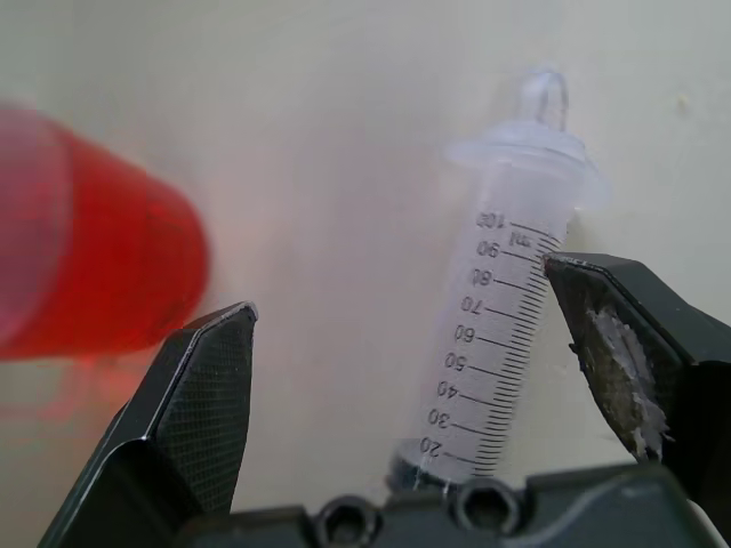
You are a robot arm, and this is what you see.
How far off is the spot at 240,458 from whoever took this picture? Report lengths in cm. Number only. 8.2
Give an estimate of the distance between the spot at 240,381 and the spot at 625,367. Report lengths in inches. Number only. 2.7
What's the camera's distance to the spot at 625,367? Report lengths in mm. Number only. 71
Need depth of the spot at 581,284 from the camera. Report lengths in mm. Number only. 84
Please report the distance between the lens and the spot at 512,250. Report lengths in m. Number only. 0.118
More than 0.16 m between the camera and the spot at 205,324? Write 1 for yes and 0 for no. 0
